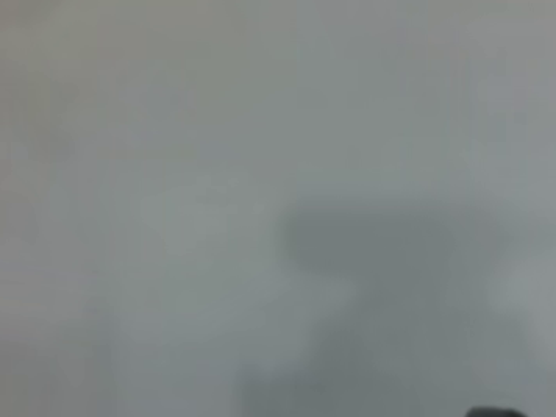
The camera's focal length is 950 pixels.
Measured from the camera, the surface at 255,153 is 0.421 meters away.
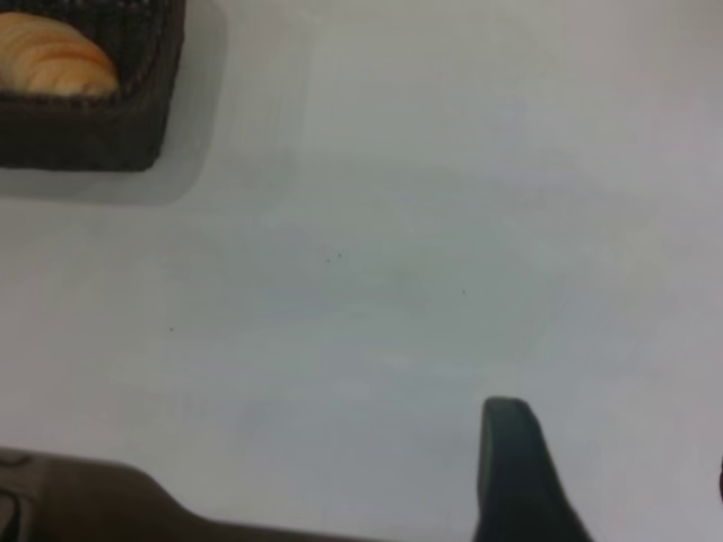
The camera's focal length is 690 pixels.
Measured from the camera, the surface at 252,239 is 0.473 meters away.
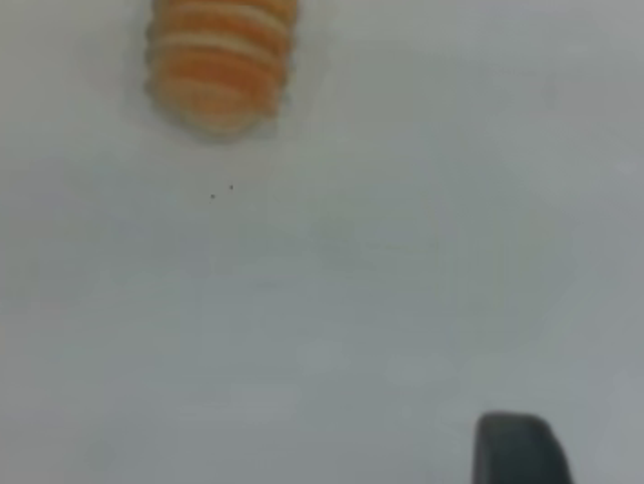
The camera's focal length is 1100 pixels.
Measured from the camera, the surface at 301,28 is 0.502 meters away.
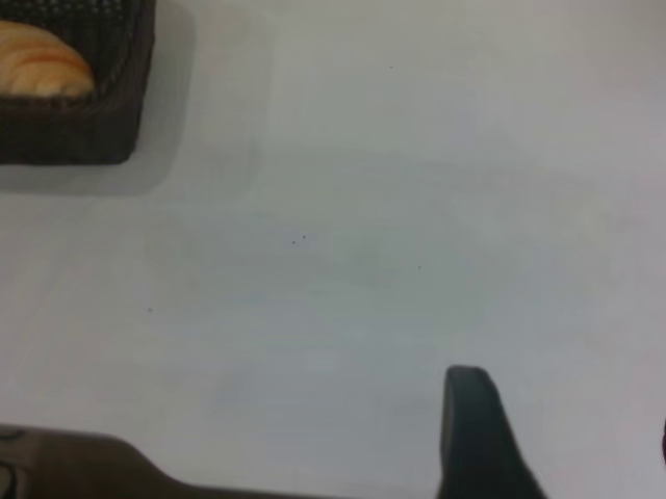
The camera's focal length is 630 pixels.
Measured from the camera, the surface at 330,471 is 0.397 meters away.
